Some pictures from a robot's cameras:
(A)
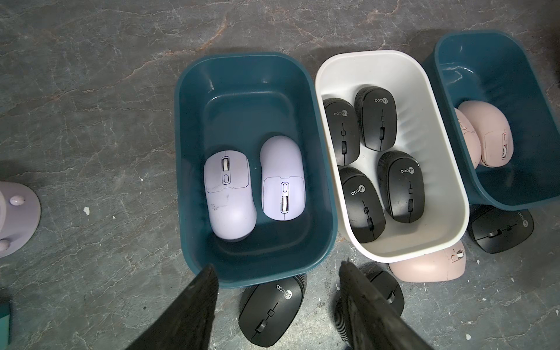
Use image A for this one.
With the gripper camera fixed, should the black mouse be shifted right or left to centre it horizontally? Left
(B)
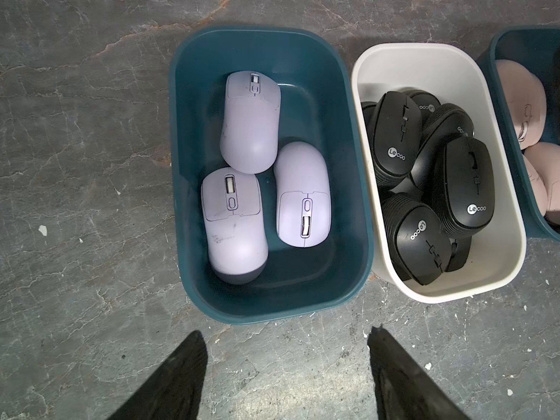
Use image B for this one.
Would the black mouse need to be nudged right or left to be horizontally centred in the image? Left
